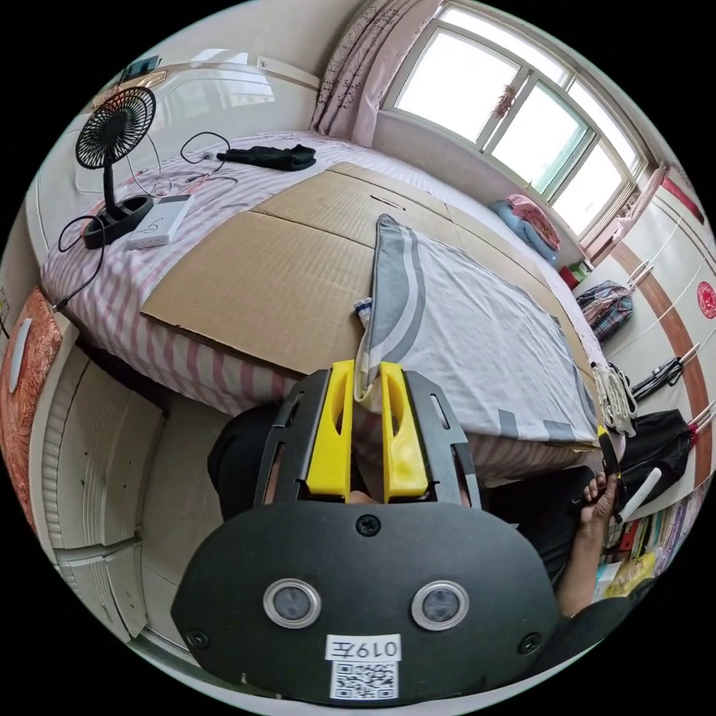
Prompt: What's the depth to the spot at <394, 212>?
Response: Roughly 54.3 centimeters from the viewpoint.

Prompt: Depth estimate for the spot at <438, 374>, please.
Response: 27.4 centimeters.

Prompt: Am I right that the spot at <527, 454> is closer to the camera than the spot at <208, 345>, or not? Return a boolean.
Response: false

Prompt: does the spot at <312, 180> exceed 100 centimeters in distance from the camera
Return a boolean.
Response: false

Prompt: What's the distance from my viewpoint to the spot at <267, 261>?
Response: Around 27.5 centimeters.

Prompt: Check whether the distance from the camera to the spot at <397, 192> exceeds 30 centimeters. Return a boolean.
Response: true

